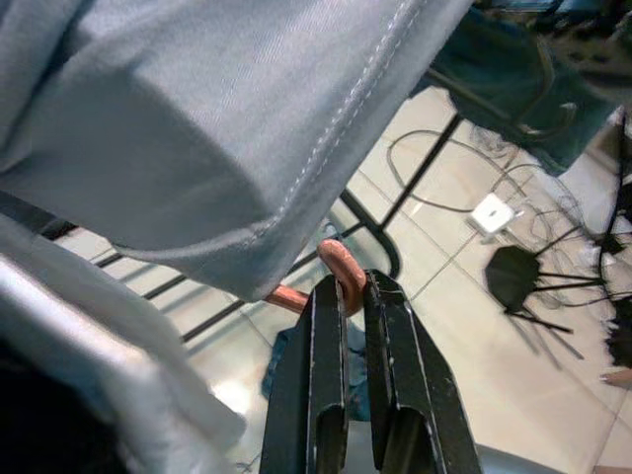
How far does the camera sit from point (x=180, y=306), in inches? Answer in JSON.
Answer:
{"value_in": 33.6}
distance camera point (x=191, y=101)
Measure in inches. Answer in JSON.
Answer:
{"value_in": 4.1}
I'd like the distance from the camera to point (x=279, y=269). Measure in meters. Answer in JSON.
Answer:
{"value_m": 0.116}
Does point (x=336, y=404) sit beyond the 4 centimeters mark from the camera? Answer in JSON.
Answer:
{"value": true}
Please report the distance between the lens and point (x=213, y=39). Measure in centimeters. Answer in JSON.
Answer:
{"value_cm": 10.3}
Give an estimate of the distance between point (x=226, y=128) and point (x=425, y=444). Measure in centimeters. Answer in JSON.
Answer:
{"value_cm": 8.6}
